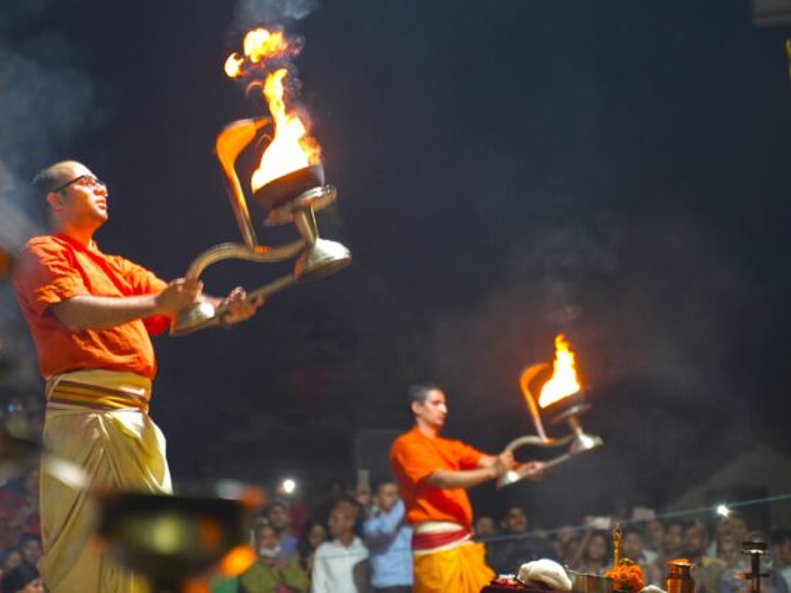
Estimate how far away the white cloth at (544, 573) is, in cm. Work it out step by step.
Edge pixels: (517, 570), (572, 582)
True size ≈ 21.5 cm
Size in the image = sqrt((572 - 517)^2 + (582 - 570)^2) = 56 px
Focal length ≈ 1340 px
Depth = focal length * true size / size in the image = 1340 * 21.5 / 56 = 514.5 cm
